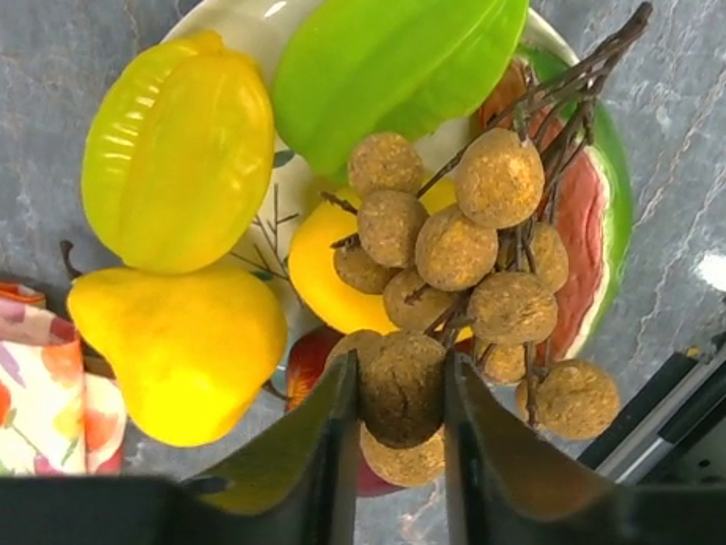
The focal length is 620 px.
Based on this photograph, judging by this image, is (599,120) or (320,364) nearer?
(599,120)

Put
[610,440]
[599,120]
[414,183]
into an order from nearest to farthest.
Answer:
1. [414,183]
2. [599,120]
3. [610,440]

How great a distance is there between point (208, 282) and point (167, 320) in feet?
0.069

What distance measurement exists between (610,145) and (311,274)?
0.388ft

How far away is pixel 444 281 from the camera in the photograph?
0.159 metres

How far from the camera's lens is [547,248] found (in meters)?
0.177

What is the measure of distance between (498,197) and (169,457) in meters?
0.285

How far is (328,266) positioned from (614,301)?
0.499 feet

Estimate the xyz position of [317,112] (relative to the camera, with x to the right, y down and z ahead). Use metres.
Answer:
(-0.015, -0.052, 0.205)

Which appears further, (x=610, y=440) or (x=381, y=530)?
(x=381, y=530)

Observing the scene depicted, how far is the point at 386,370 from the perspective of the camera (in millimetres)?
137

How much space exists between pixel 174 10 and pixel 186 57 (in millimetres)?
51

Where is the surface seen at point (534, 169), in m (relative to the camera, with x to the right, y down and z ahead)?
(0.040, -0.024, 0.143)

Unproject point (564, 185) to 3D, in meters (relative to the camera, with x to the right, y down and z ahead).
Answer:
(0.072, -0.031, 0.217)

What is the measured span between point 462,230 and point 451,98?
0.195 feet

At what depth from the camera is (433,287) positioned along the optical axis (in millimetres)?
166

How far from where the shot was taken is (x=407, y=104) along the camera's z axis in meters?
0.192

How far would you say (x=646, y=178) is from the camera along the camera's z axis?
263 millimetres

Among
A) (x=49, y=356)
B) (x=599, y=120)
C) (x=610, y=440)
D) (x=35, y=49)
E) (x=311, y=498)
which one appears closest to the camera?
(x=311, y=498)

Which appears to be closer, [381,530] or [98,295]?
[98,295]

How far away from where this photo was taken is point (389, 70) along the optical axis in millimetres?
191

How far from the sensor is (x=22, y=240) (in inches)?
11.51

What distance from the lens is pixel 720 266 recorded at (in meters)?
0.282
